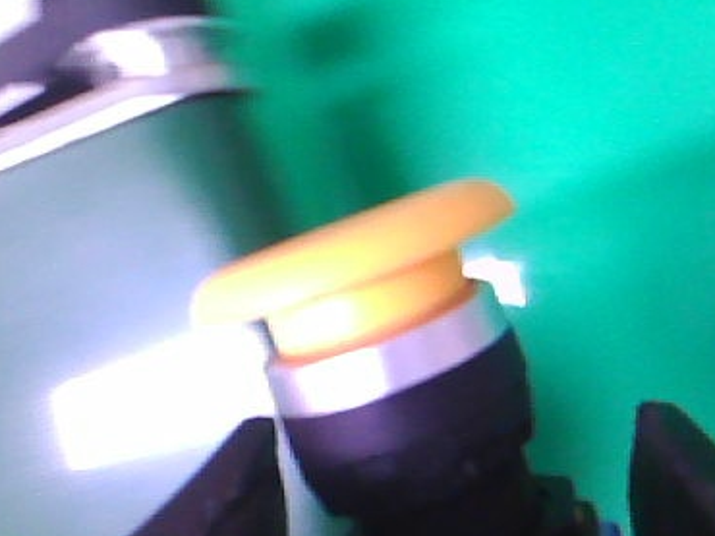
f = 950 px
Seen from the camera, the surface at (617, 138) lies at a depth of 0.213 m.
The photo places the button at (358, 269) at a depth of 0.099 m.
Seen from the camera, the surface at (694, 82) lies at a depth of 0.208 m.
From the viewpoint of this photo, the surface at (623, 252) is 0.213 m away.
